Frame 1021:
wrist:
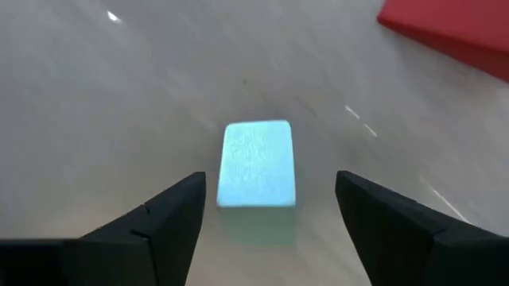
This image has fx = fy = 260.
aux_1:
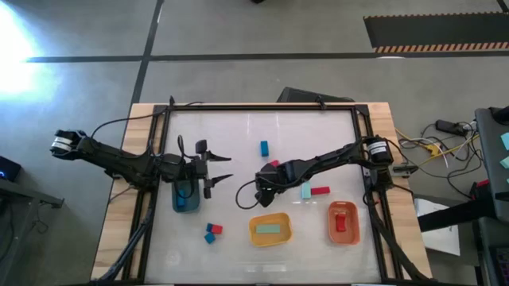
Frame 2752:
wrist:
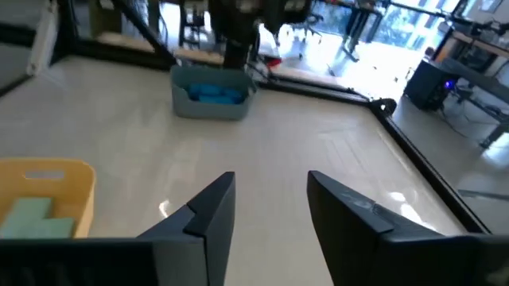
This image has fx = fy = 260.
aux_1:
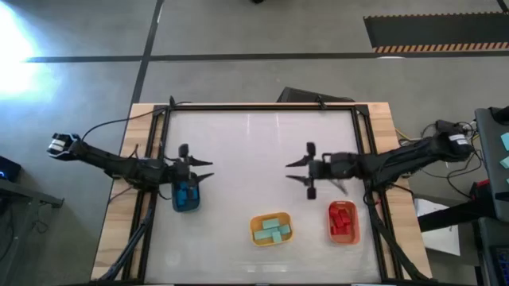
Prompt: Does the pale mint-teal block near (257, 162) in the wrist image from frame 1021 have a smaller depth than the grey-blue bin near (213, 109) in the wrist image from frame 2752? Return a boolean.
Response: True

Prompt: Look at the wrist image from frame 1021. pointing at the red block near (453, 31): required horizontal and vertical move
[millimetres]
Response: 64 to the right, 60 up

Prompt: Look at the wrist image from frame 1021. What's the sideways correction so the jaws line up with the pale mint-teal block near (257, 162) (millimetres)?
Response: 8 to the left

